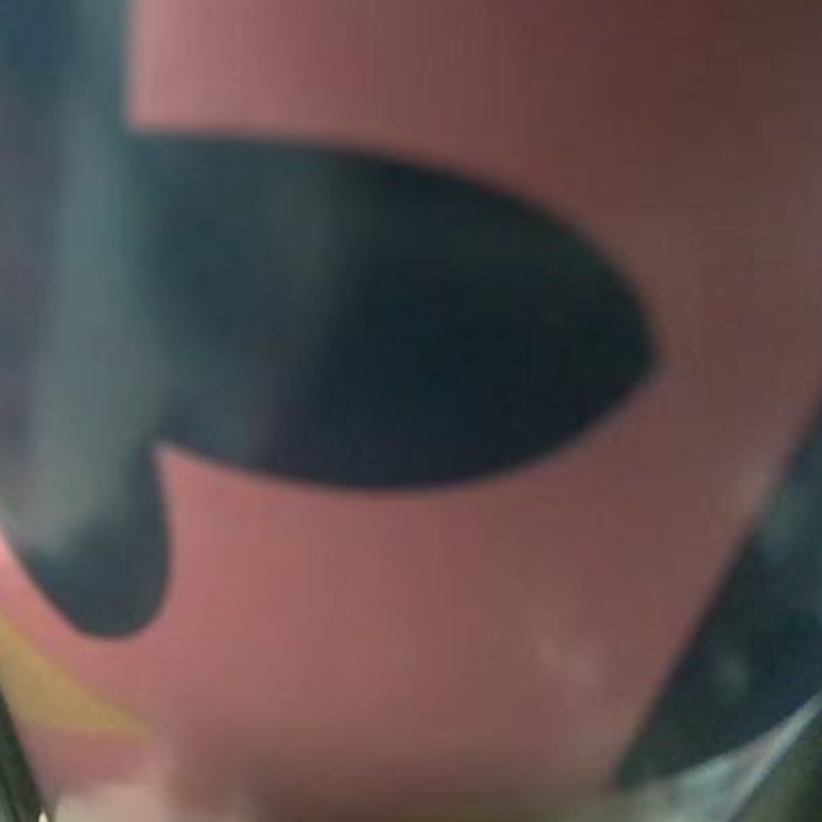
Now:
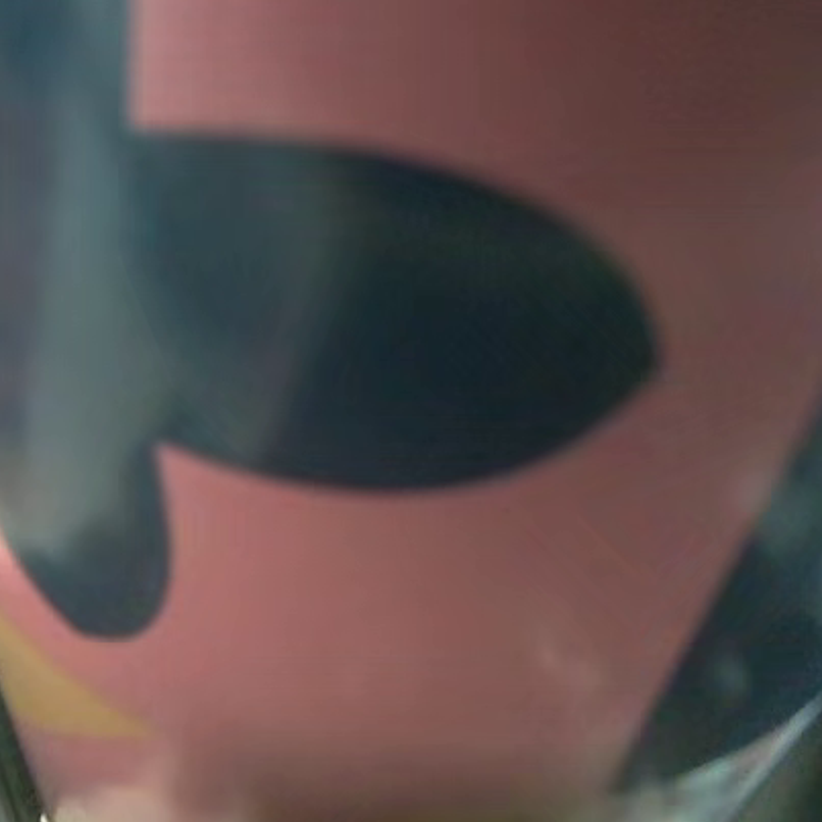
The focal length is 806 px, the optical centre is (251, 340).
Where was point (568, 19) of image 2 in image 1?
[539, 23]
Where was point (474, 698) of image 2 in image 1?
[466, 689]
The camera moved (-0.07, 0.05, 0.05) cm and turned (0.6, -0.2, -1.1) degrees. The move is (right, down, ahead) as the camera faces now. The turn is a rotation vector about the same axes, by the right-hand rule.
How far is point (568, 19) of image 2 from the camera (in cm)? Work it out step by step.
In image 1: (539, 23)
Lens distortion: small
Without the rotation = (539, 23) rotated by (-0.6, 0.2, 1.1) degrees = (547, 38)
Shift in x = 547 - 568 = -21 px
Pixels from centre = 547 - 251 = 296 px
Depth = (focal length * move right - pixels from centre * move ahead) / shift = (806 * (-0.07) - 296 * 0.05) / (-21) = (-56.42 - 14.8) / (-21) = -71.22 / (-21) = 3.4 cm
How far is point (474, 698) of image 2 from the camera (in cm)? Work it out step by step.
In image 1: (466, 689)
Lens distortion: small
Without the rotation = (466, 689) rotated by (-0.6, 0.2, 1.1) degrees = (463, 704)
Shift in x = 463 - 474 = -11 px
Pixels from centre = 463 - 251 = 212 px
Depth = (focal length * move right - pixels from centre * move ahead) / shift = (806 * (-0.07) - 212 * 0.05) / (-11) = (-56.42 - 10.6) / (-11) = -67.02 / (-11) = 6.1 cm
